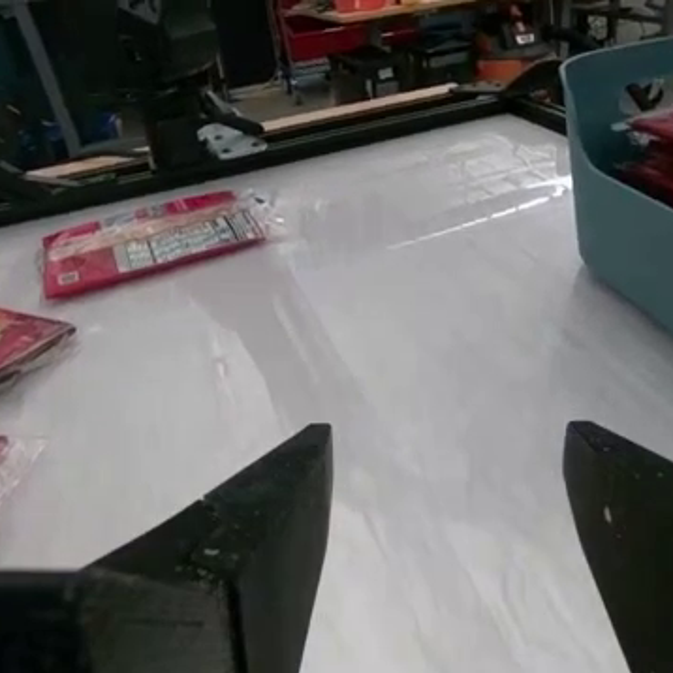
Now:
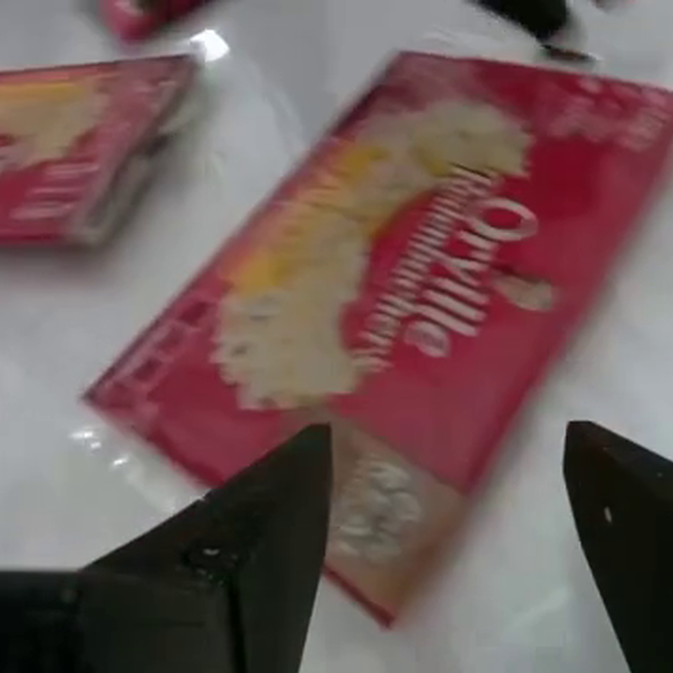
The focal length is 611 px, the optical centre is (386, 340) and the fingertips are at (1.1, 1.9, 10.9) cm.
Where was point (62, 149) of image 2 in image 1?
out of view
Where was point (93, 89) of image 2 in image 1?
[0, 329]
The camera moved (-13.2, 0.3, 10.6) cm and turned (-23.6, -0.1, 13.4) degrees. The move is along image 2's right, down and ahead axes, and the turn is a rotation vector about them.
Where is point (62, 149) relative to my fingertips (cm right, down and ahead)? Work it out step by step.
Match in image 1: out of view, so can't triangulate
Depth by eye ≈ 22.3 cm
Right of the camera = (x - centre x) · depth / focal length = (62 - 386) · 22.3 / 611 = -11.8 cm
Down from the camera = (y - centre y) · depth / focal length = (149 - 340) · 22.3 / 611 = -7.0 cm
Offset = (right, down, depth) - fingertips = (-11.8, -7.0, 22.3) - (1.1, 1.9, 10.9) = (-12.9, -8.9, 11.4) cm
Between the fingers? no
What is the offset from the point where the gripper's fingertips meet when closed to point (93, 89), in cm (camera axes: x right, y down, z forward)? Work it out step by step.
Match in image 1: (0, 329)
Lens distortion: small
Corrected for the turn = (0, 329) rotated by (23.6, 0.1, -13.4) degrees = (-46, 164)
Shift in x = -46 - 93 = -139 px
Pixels from centre = -46 - 386 = -432 px
Depth = (focal length · move right - pixels from centre · move ahead) / shift = (611 · (-13.2) - (-432) · 10.6) / (-139) = (-8065.2 - (-4579.2)) / (-139) = -3486 / (-139) = 25.1 cm
Right of the camera ≈ -12.2 cm
Down from the camera ≈ -10.4 cm
Offset = (right, down, depth) - fingertips = (-12.2, -10.4, 25.1) - (1.1, 1.9, 10.9) = (-13.3, -12.3, 14.2) cm
Between the fingers? no
